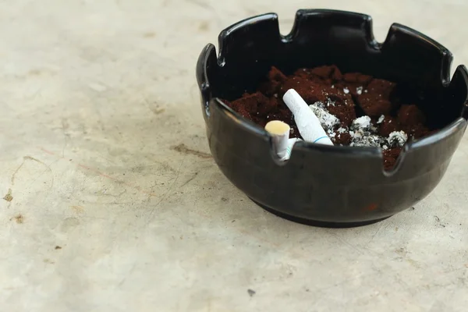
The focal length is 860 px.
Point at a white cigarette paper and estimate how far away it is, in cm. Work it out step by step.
Location: (306, 119)
Opposite edges: (287, 91), (327, 144)
Size in pixels = √((327 - 287)² + (144 - 91)²) = 66 px
Real size ≈ 2.6 cm
Depth = focal length × real size / size in pixels = 860 × 2.6 / 66 = 33.9 cm
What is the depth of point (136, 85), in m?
0.40
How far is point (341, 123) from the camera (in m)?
0.35
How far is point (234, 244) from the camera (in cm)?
32.0
